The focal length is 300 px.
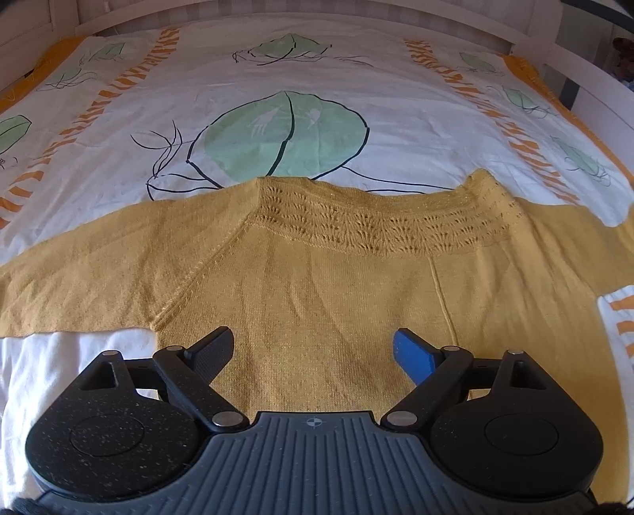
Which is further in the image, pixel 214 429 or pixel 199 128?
pixel 199 128

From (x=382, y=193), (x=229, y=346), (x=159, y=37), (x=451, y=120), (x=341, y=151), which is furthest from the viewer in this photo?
(x=159, y=37)

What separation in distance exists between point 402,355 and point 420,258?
0.121 metres

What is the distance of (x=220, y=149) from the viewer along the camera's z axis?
0.338m

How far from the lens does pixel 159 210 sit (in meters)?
0.257

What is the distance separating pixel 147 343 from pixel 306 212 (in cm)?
17.2

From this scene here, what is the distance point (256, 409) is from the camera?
16.3cm

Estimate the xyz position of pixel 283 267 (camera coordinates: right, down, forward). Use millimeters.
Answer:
(-22, 2, 220)

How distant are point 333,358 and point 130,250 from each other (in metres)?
0.193

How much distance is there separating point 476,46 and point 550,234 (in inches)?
41.33

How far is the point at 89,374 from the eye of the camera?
70 millimetres

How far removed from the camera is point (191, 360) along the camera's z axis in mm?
97

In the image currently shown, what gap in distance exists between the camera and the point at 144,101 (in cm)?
44.1

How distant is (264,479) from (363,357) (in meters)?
0.148

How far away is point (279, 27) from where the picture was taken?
28.82 inches

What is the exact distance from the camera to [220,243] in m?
0.235

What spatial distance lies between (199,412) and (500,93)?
89.1cm

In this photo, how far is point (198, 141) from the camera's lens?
35.6cm

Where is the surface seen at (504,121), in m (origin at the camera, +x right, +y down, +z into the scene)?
(0.394, -0.297, 0.463)

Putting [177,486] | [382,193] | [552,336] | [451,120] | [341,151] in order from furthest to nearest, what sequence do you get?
1. [451,120]
2. [341,151]
3. [382,193]
4. [552,336]
5. [177,486]

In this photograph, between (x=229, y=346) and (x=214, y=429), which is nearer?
(x=214, y=429)

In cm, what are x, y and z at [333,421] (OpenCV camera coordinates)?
(0.5, 3.6, 6.1)

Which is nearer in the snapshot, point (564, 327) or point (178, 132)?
point (564, 327)
